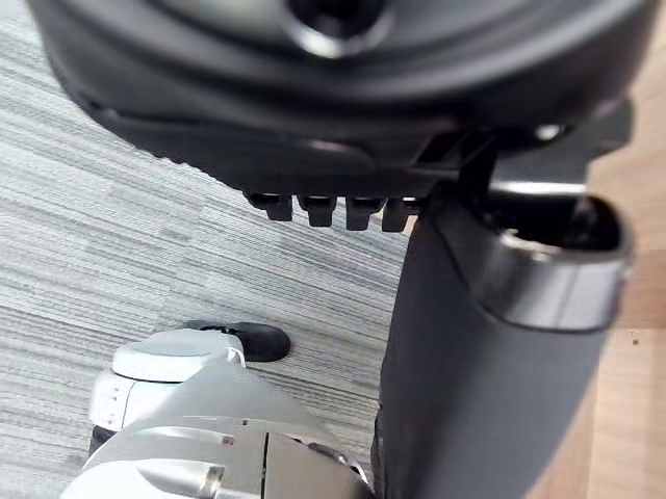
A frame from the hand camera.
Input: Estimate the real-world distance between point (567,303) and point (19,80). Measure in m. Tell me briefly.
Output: About 0.824 meters apart.
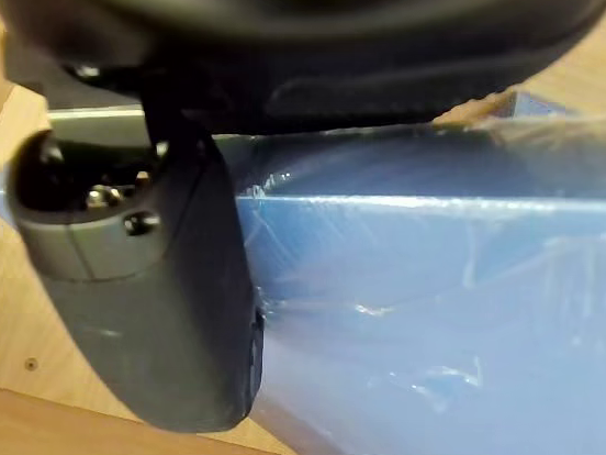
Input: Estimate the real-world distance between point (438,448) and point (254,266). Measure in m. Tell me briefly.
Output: About 0.095 meters apart.
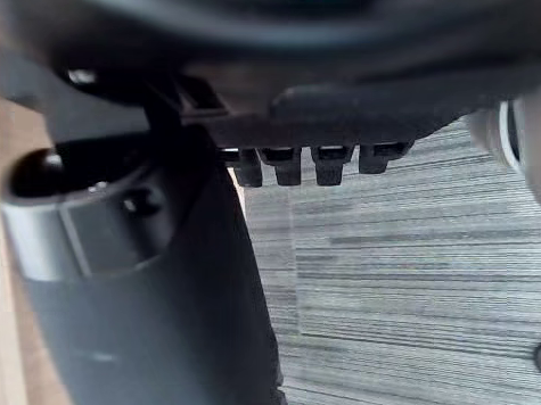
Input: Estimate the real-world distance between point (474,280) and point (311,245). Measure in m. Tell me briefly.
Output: About 0.296 meters apart.
